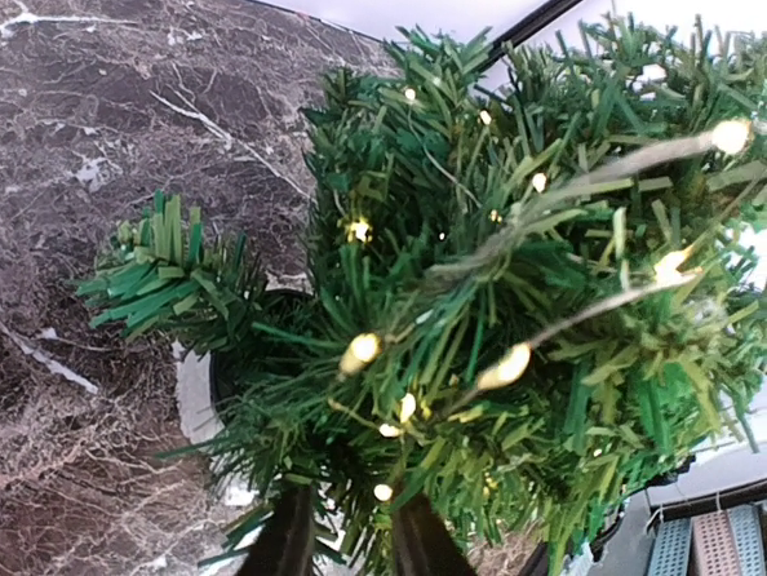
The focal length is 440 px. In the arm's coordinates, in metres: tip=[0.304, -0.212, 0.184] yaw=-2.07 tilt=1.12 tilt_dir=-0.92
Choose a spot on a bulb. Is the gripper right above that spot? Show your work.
Bulb: pixel (501, 375)
Spot straight below the gripper: (150, 493)
Gap right in the picture ≈ 0.009 m
Gap up in the picture ≈ 0.023 m
Picture right, in the arm's axes = (cos(yaw), sin(yaw)) = (cos(-2.07), sin(-2.07)) = (-0.479, -0.878)
Picture up, in the arm's axes = (-sin(yaw), cos(yaw)) = (0.878, -0.479)
Move = gap right · picture right + gap up · picture up = 0.009 · (-0.479, -0.878) + 0.023 · (0.878, -0.479) = (0.016, -0.019) m
New position = tip + move = (0.304, -0.212) + (0.016, -0.019) = (0.320, -0.231) m
Distance to move = √(0.016² + (-0.019)²) = 0.025 m
Lined up (within 0.02 m)? 0.025 ≥ 0.02, so no
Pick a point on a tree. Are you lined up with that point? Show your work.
Tree: pixel (530, 320)
Spot straight below the gripper: (150, 493)
Gap right in the picture ≈ 0.012 m
Gap up in the picture ≈ 0.034 m
Picture right, in the arm's axes = (cos(yaw), sin(yaw)) = (cos(-2.07), sin(-2.07)) = (-0.479, -0.878)
Picture up, in the arm's axes = (-sin(yaw), cos(yaw)) = (0.878, -0.479)
Move = gap right · picture right + gap up · picture up = 0.012 · (-0.479, -0.878) + 0.034 · (0.878, -0.479) = (0.024, -0.027) m
New position = tip + move = (0.304, -0.212) + (0.024, -0.027) = (0.328, -0.239) m
Distance to move = √(0.024² + (-0.027)²) = 0.036 m
Lined up (within 0.02 m)? 0.036 ≥ 0.02, so no
